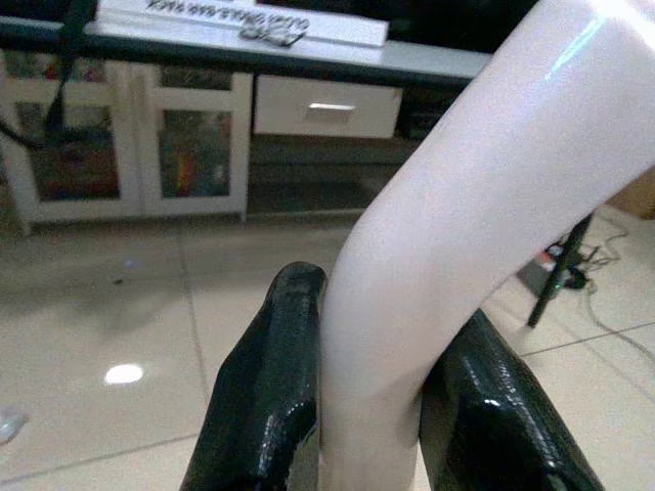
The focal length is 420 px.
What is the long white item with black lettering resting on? It is resting on the raised tabletop or shelf near the top of the view.
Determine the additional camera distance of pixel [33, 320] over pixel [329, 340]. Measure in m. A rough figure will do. About 0.84 m.
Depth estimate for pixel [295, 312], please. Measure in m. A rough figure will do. About 0.07 m.
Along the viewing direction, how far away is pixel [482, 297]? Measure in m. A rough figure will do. About 0.06 m.
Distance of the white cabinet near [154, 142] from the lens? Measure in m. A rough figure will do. About 1.15 m.
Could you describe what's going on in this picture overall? A smooth, pale, tube-like object fills much of the foreground, held between shiny black gripper fingers. Behind it is an indoor room with a glossy tiled floor and pale furniture along the back. Some cables lie on the floor at the right.
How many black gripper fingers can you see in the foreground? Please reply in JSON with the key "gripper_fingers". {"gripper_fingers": 2}
